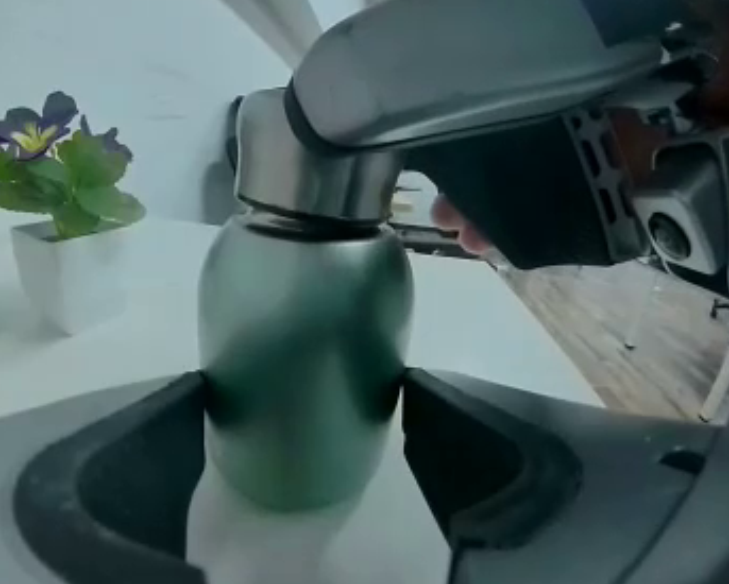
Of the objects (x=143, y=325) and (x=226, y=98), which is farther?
(x=226, y=98)

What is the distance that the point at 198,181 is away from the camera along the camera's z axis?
2.308 feet

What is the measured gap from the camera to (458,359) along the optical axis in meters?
0.221

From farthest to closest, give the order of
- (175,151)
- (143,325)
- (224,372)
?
(175,151) > (143,325) > (224,372)

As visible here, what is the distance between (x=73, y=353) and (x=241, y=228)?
168mm

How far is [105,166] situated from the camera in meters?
0.132

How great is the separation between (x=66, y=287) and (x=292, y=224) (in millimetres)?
171

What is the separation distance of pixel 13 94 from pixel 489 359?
1.909 feet

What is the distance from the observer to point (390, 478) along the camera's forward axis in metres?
0.131

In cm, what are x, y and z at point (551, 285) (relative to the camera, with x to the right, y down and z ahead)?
(163.8, -0.3, 274.7)

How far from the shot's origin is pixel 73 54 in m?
0.257

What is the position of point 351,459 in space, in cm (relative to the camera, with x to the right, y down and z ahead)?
(-0.2, 5.1, 9.5)

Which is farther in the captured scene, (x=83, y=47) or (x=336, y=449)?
(x=83, y=47)

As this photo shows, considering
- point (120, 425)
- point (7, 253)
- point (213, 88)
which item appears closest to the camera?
point (120, 425)

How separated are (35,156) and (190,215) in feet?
2.207

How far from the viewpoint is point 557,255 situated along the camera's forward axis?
0.422ft

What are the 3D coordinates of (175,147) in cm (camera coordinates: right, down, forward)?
(-41.5, -31.1, 57.6)

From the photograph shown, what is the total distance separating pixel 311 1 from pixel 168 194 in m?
0.914

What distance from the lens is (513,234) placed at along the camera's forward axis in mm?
123

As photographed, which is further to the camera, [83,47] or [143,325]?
[83,47]

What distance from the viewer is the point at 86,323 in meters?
0.162

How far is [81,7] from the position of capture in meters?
0.231

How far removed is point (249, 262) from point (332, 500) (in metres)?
0.096
